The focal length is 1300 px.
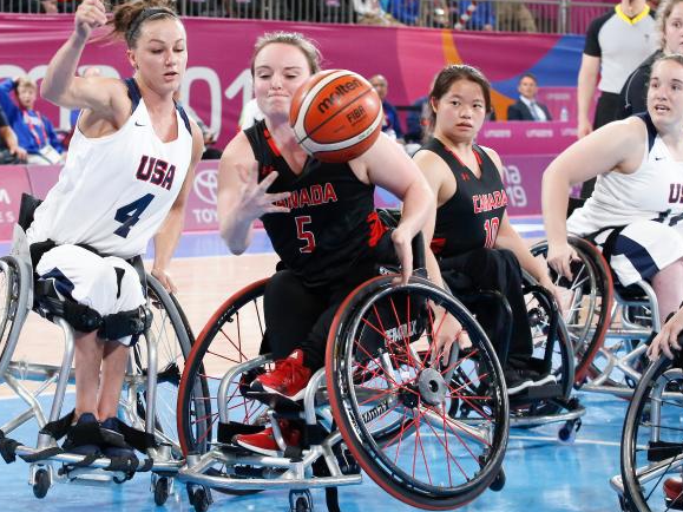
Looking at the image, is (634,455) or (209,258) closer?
(634,455)

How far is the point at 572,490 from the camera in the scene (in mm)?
4294

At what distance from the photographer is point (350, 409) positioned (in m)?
3.52

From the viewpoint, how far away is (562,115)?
52.3 ft

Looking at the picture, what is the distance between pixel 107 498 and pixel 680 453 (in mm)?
1803

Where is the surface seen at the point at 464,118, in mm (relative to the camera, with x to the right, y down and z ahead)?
(448, -502, 4753)

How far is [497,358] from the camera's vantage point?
3933 millimetres

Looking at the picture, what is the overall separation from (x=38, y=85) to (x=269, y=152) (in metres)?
9.27

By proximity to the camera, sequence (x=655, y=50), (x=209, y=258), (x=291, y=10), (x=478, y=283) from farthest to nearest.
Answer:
(x=291, y=10), (x=209, y=258), (x=655, y=50), (x=478, y=283)

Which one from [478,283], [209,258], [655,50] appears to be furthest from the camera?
[209,258]

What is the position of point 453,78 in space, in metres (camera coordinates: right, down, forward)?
(0.41, -0.65, 4.76)

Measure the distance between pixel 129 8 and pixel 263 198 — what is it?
897 mm

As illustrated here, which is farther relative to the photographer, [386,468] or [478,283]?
[478,283]

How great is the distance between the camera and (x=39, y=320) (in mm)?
7672

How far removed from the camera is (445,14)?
51.3 ft

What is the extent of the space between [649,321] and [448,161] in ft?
4.65

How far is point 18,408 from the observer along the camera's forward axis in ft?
18.2

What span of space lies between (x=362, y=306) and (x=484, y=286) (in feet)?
3.01

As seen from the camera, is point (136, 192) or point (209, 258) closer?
point (136, 192)

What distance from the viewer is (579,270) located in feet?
16.8

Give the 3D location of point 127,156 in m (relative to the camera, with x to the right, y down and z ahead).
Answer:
(-0.65, -0.30, 4.00)

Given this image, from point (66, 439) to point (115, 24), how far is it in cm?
134

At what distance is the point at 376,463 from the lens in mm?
3512
